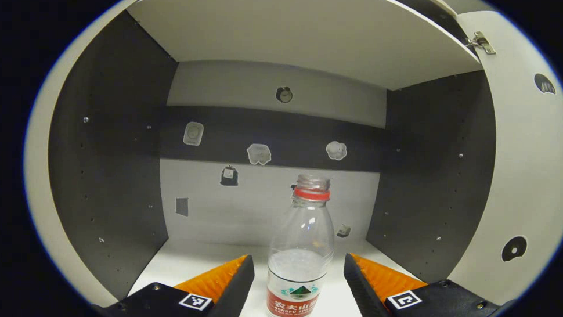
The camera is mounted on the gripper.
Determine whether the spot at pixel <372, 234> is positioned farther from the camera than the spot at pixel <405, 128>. Yes.
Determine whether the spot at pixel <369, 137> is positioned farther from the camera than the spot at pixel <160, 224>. Yes.
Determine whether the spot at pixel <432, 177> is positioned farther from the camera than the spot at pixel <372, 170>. No.
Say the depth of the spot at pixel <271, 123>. Approx. 34.3 cm.
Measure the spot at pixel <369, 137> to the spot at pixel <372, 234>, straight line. Approx. 27.1 cm.
